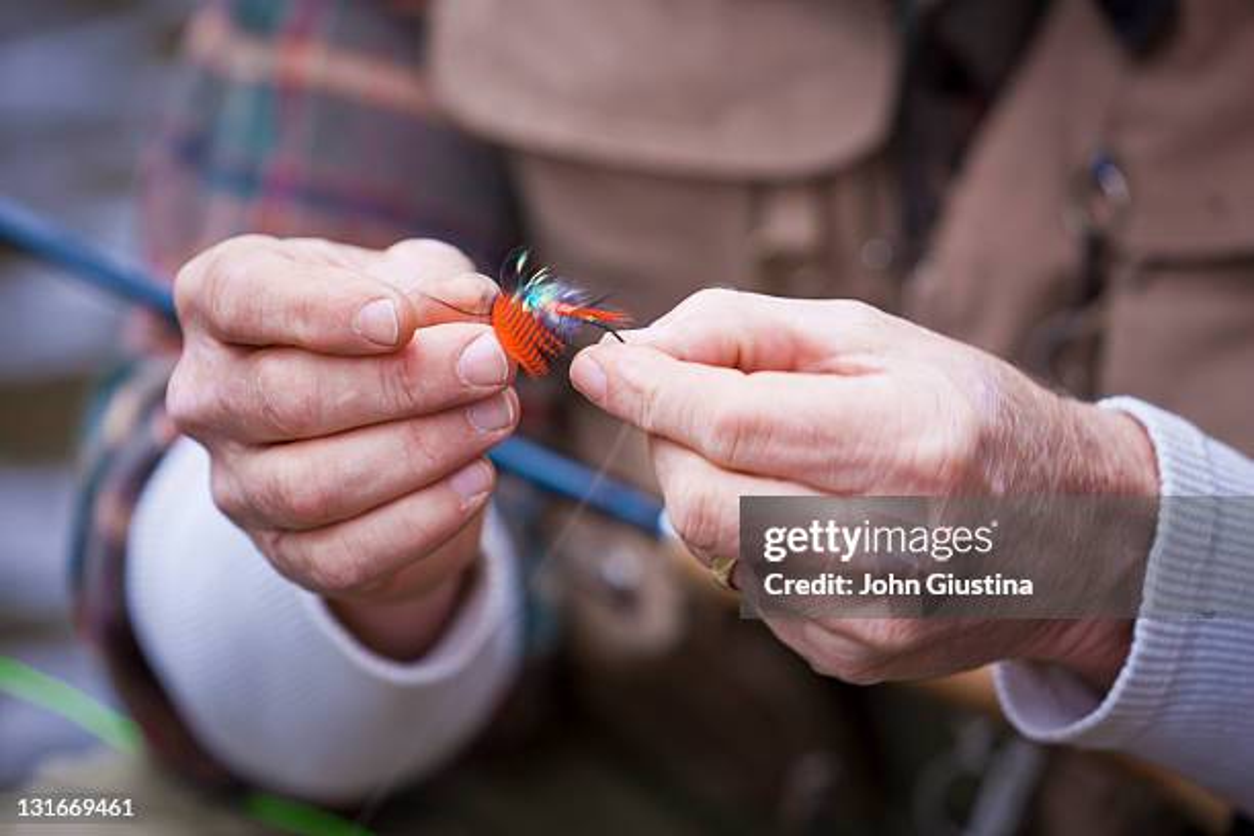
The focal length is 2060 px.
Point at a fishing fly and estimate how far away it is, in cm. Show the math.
Position in the image: (544, 314)
Opposite edges: (437, 300), (630, 324)
Size in the image = √((630 − 437)² + (324 − 300)²) = 194 px
Physical size ≈ 5.0 cm
Depth = focal length × physical size / size in the image = 2060 × 5.0 / 194 = 53.1 cm
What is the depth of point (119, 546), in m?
0.697
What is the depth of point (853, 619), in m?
0.489
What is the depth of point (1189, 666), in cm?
52.8
